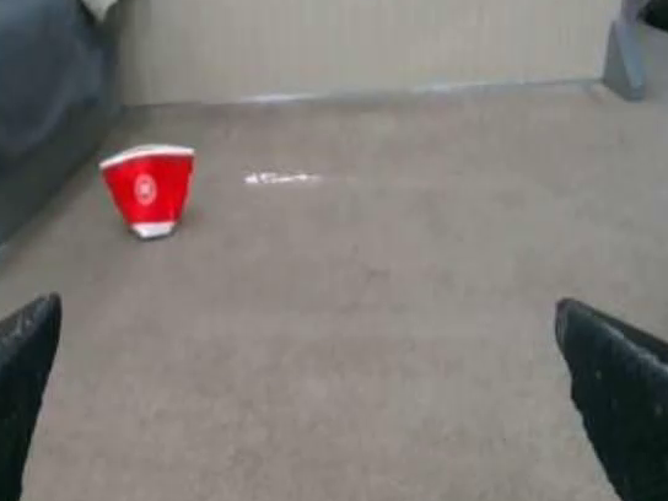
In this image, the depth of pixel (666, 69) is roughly 160cm.
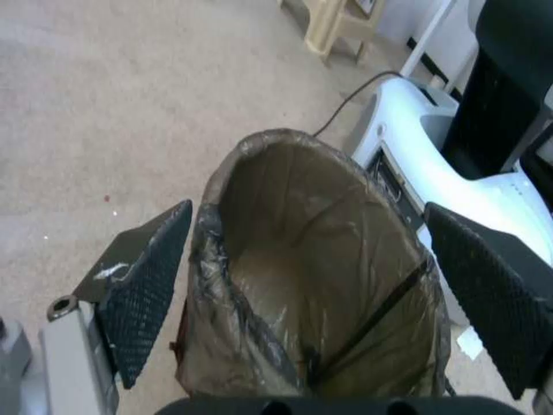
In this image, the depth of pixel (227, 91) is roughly 77cm.
